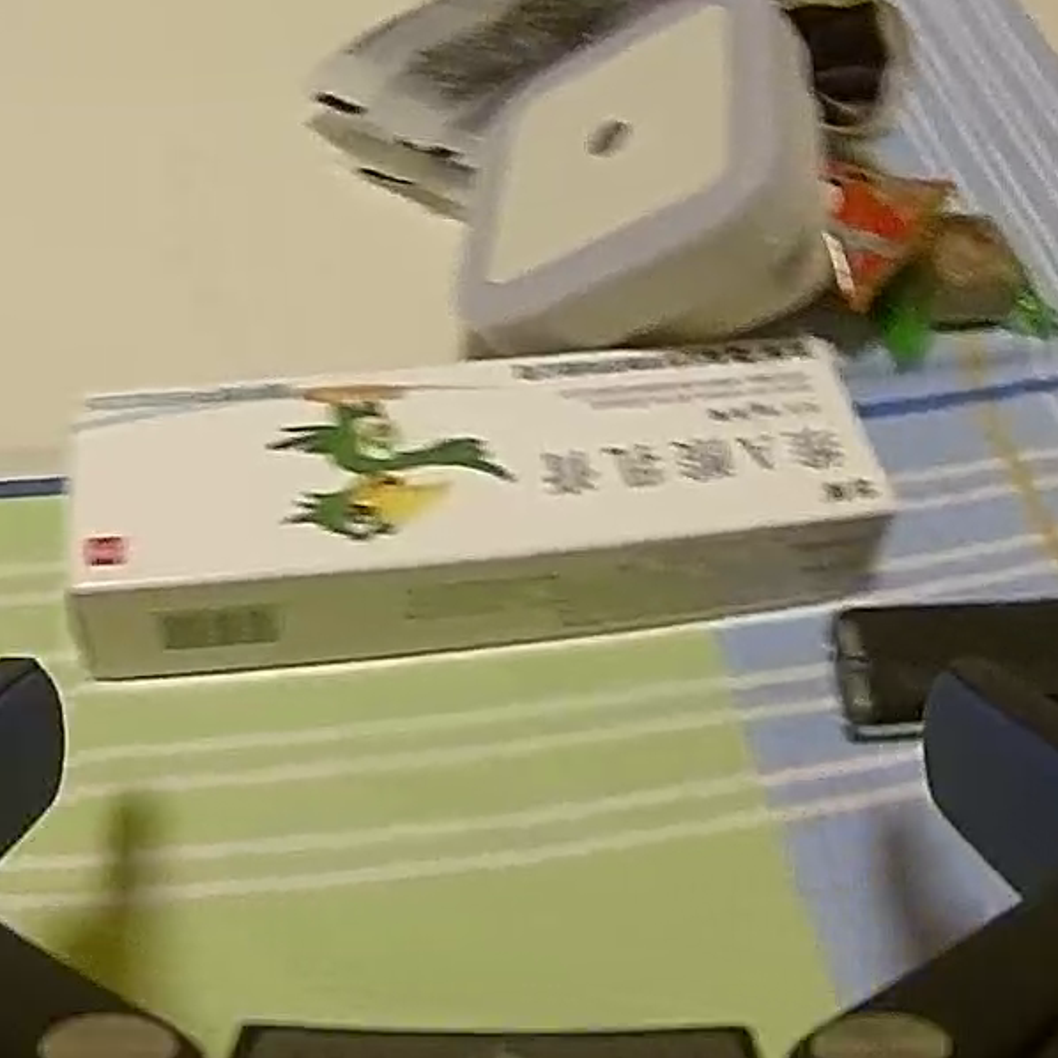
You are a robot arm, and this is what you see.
Question: How wide is the cardboard box near <554, 494>, for grasping purposes? Answer in centimetres.
Answer: 4.4 cm

Question: What's the z-distance of the cardboard box near <554, 494> from the camera? Answer in centimetres.
Answer: 19.6 cm

Question: Roughly how long would you say the cardboard box near <554, 494> is? Answer in centimetres.
Answer: 12.4 cm

